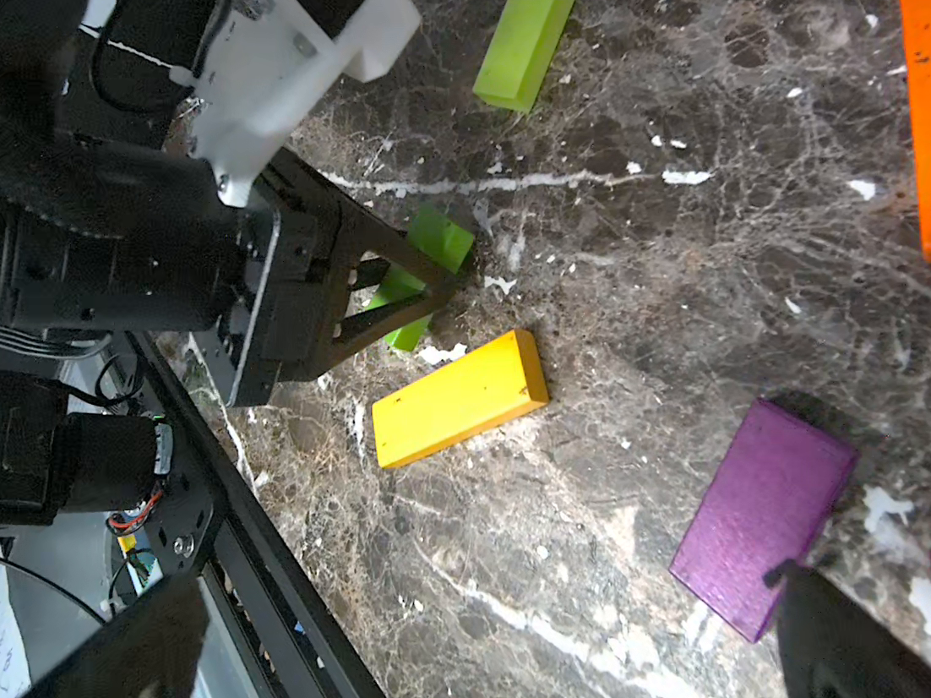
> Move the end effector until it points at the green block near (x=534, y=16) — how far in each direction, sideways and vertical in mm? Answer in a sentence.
In the wrist camera view, aligning the jaws with the green block near (x=534, y=16) takes a move of 24 millimetres to the right and 70 millimetres up.
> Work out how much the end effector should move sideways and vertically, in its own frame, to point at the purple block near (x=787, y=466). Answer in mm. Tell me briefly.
It's 88 millimetres to the right and 32 millimetres down.
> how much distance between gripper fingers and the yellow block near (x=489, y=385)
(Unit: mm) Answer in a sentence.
The gap from the gripper tips to the yellow block near (x=489, y=385) is around 143 millimetres.
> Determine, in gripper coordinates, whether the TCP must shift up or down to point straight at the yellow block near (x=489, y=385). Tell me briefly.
The gripper should go down.
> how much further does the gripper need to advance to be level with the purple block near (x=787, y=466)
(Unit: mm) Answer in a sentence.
The approach-axis offset between the TCP and the purple block near (x=787, y=466) is 62 millimetres.
